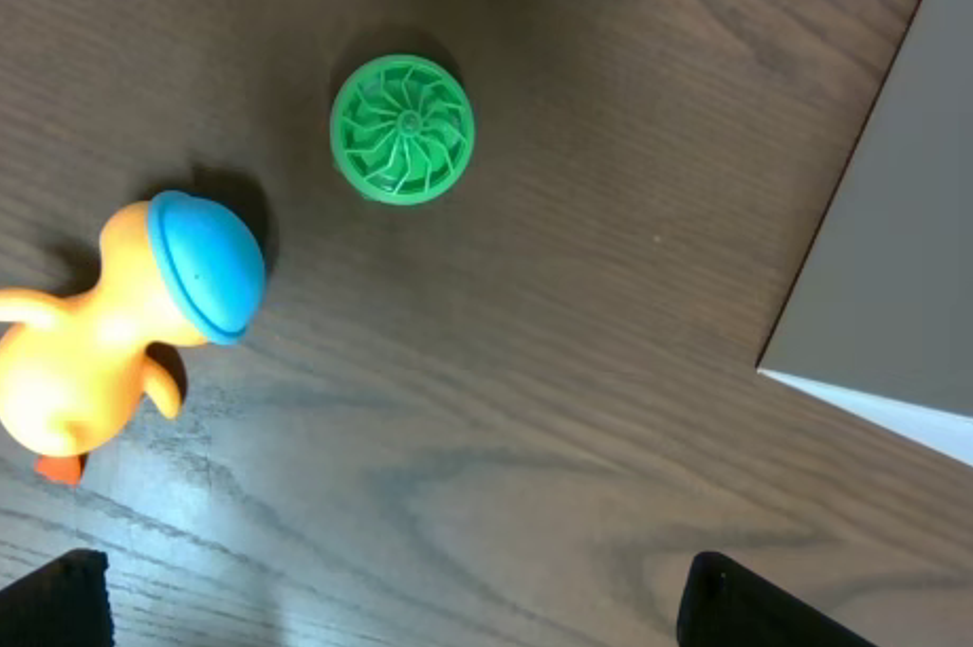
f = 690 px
1. Which side edge of the image is the blue cap @ x=204, y=246 not close to, right or left?
Right.
2. If this photo were mirrored left to right, would the blue cap @ x=204, y=246 end up on the left half?
No.
